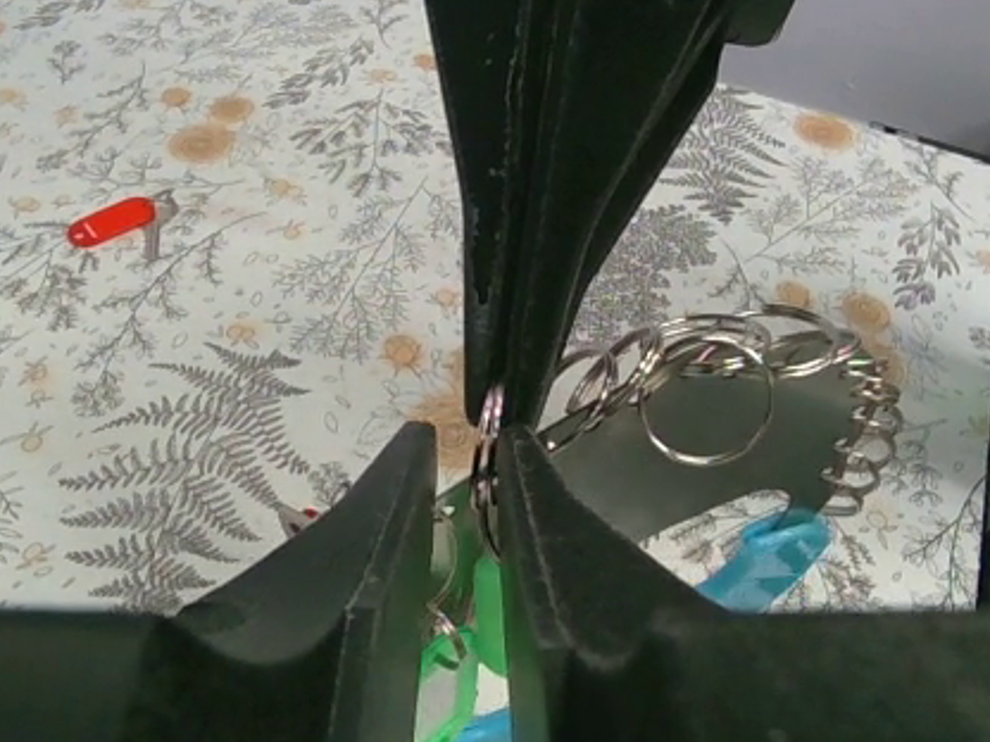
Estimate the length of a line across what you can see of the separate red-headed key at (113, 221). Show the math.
True size ~ 4.9 cm
Opposite edges: (69, 239), (155, 205)
Size in the image = sqrt((155 - 69)**2 + (239 - 205)**2) = 92 px
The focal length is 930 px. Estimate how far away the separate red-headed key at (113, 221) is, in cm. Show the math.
Distance from the camera = focal length * true size / size in the image = 930 * 4.9 / 92 = 49.5 cm
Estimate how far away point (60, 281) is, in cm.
47.9
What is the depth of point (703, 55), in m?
0.162
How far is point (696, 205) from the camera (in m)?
0.566
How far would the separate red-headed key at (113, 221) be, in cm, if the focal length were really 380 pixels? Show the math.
Distance from the camera = focal length * true size / size in the image = 380 * 4.9 / 92 = 20.2 cm
